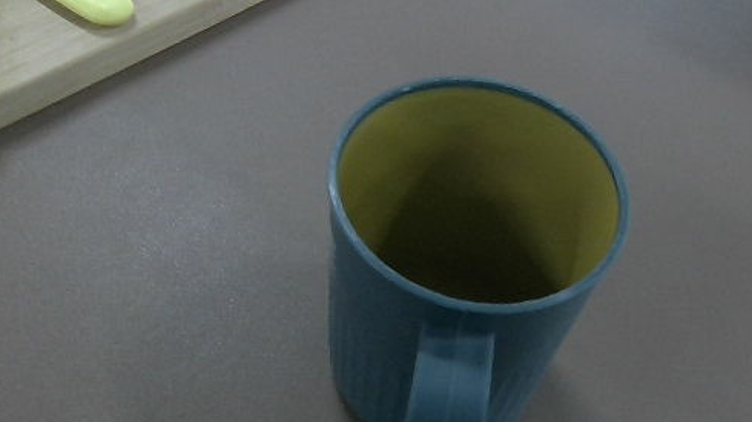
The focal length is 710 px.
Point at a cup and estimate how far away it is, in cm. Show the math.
Pixel: (478, 198)
Opposite edges: (350, 407), (537, 96)
Size in pixels = √((537 - 350)² + (407 - 96)²) = 363 px
Actual size ≈ 11.7 cm
Distance = focal length × actual size / size in pixels = 710 × 11.7 / 363 = 22.9 cm
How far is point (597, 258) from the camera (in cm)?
20.2
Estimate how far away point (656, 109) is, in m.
0.382
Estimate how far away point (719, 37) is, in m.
0.440
